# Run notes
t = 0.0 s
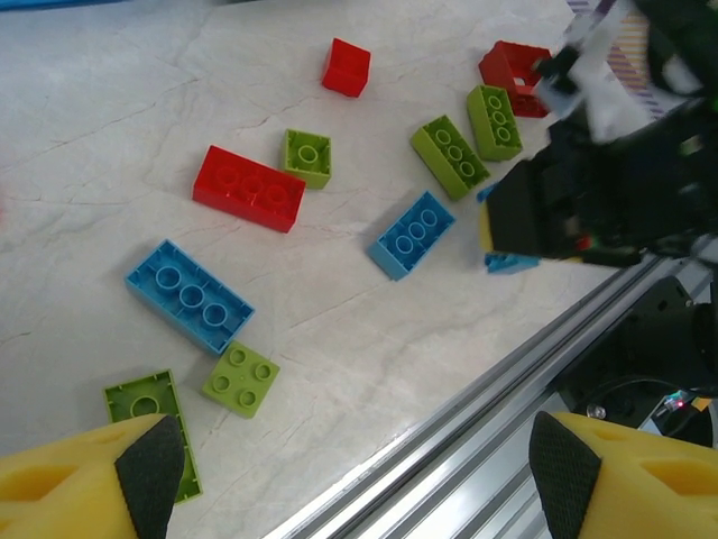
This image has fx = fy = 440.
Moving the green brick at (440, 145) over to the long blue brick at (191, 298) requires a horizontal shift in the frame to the left.
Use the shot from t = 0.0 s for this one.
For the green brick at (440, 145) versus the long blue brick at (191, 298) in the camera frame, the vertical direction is up.
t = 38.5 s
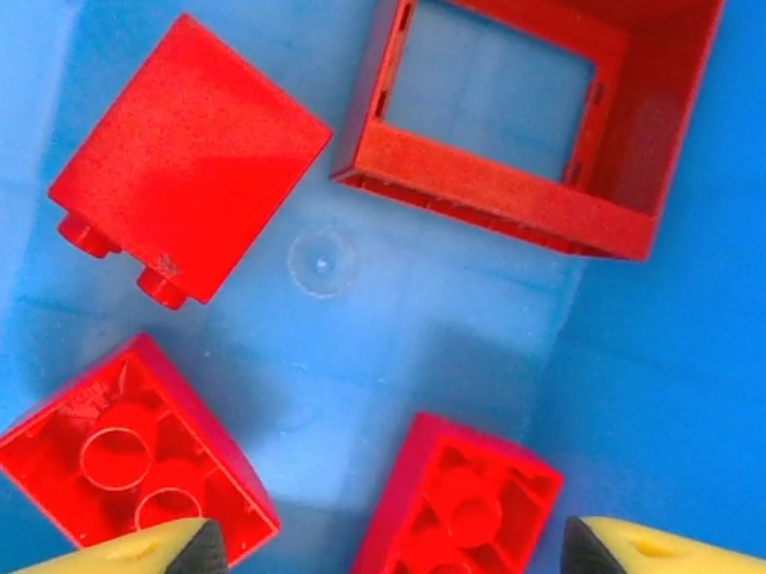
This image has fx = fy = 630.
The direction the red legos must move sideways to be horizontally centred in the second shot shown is right.
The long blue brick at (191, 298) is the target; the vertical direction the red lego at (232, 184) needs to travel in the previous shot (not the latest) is down.
